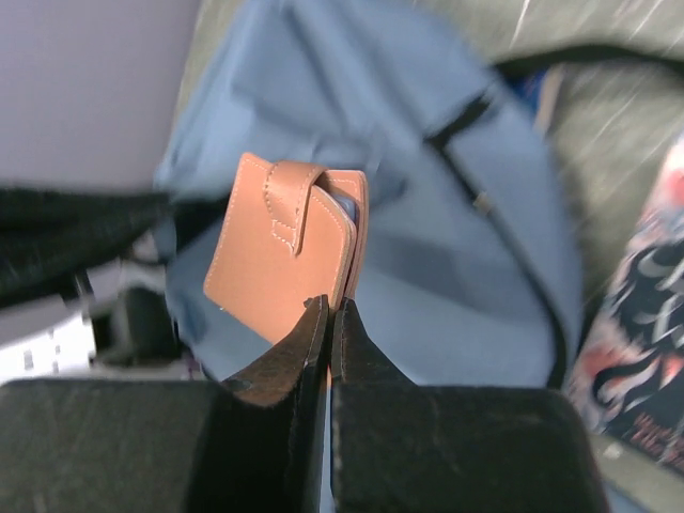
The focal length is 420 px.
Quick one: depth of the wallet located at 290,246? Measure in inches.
6.5 inches
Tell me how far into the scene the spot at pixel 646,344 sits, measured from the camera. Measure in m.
0.252 metres
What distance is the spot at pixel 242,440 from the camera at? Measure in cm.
4.1 centimetres
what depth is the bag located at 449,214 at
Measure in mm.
269 millimetres
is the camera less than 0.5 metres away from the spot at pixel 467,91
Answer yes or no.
yes
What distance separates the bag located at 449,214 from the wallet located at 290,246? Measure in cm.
13.8 centimetres
